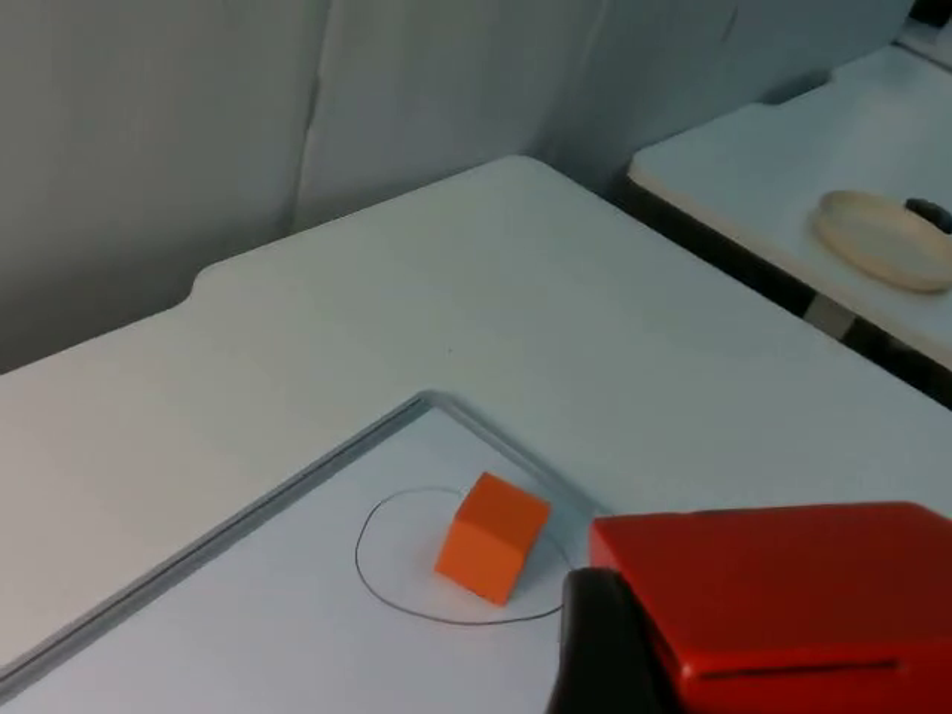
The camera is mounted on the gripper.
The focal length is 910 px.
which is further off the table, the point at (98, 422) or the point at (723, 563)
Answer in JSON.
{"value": "point at (723, 563)"}

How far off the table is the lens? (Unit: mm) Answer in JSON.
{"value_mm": 460}

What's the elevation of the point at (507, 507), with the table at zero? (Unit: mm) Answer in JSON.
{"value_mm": 64}

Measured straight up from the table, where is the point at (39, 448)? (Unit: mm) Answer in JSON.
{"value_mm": 0}

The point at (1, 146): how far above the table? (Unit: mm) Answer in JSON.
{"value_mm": 146}

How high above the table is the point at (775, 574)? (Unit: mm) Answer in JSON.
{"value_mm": 381}

